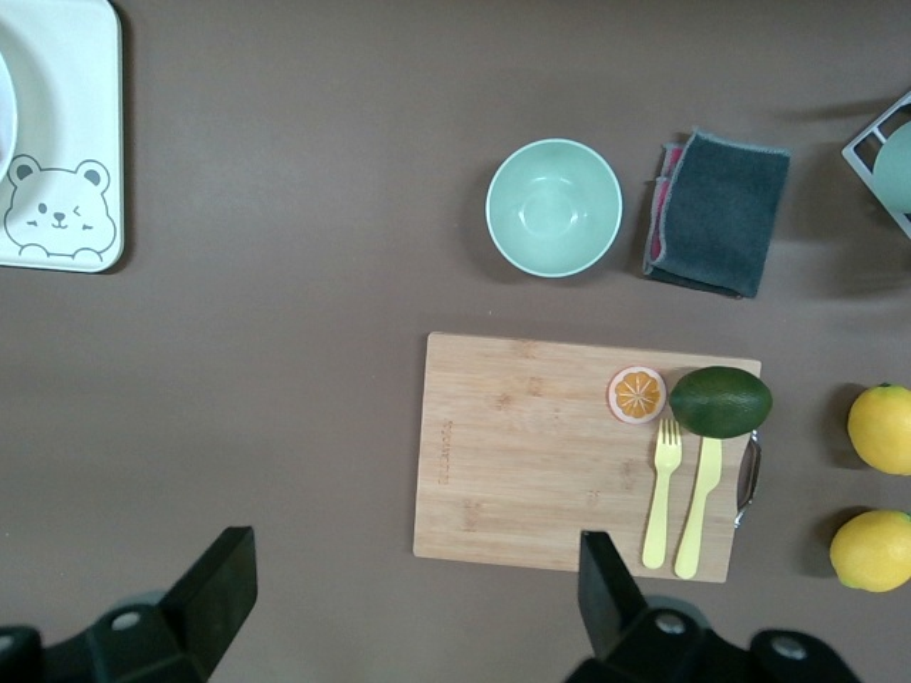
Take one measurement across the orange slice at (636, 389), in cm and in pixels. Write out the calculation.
Actual size ≈ 5.7 cm
Edge pixels: (636, 366), (636, 423)
Size in the image = 423 - 366 = 57 px
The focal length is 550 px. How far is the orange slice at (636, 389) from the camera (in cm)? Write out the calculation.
Depth = focal length · actual size / size in the image = 550 · 5.7 / 57 = 55.0 cm
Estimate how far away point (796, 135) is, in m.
0.523
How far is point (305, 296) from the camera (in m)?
0.564
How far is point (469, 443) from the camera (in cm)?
56.3
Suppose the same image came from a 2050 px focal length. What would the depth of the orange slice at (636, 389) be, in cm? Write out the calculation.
Depth = focal length · actual size / size in the image = 2050 · 5.7 / 57 = 205.0 cm
